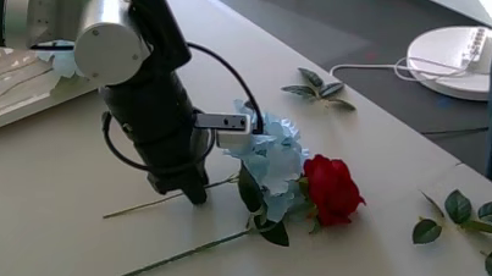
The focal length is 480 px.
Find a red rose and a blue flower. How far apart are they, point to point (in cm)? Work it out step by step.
Red rose: at (335, 194), depth: about 56.8 cm
Blue flower: at (277, 161), depth: about 57.0 cm
Offset across the image: about 7.8 cm
Depth offset = 57.0 - 56.8 = 0.2 cm
Total distance = sqrt(offset across the image^2 + depth offset^2) = sqrt(7.8^2 + 0.2^2) = 7.8 cm
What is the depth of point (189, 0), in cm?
113.7
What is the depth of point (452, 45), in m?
2.164
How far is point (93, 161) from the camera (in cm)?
73.2
